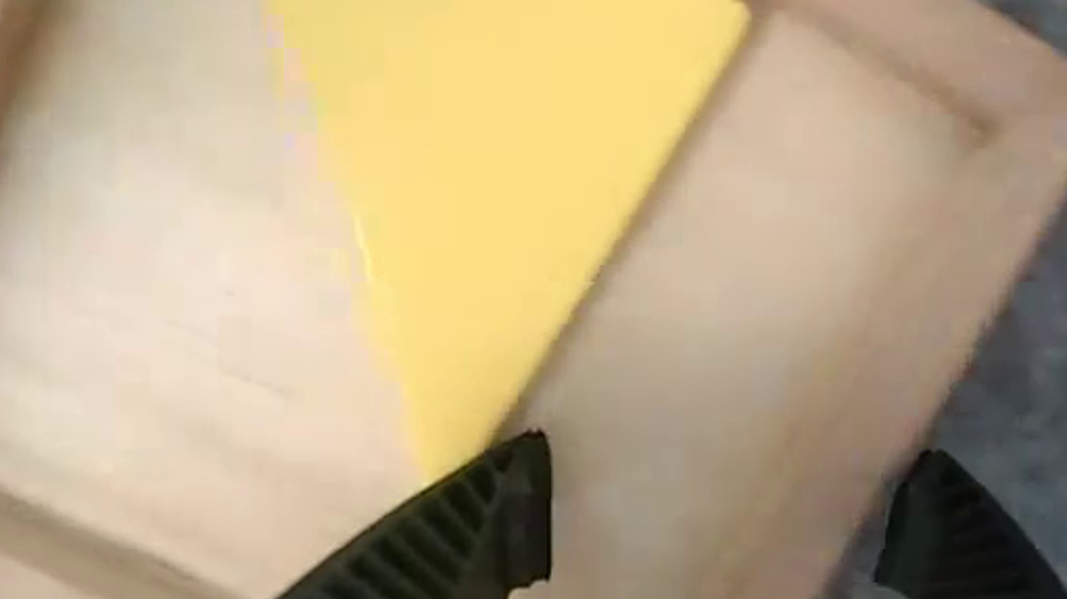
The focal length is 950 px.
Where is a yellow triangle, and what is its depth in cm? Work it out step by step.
Pixel: (508, 59)
Opposite edges: (326, 146), (745, 11)
Apparent size = sqrt((745 - 326)**2 + (146 - 11)**2) = 440 px
Actual size ~ 5.3 cm
Distance from the camera = focal length * actual size / apparent size = 950 * 5.3 / 440 = 11.4 cm
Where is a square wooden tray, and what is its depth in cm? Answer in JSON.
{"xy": [155, 403], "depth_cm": 12.7}
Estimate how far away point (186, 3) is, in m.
0.12
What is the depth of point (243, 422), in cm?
12.7
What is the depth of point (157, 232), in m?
0.12
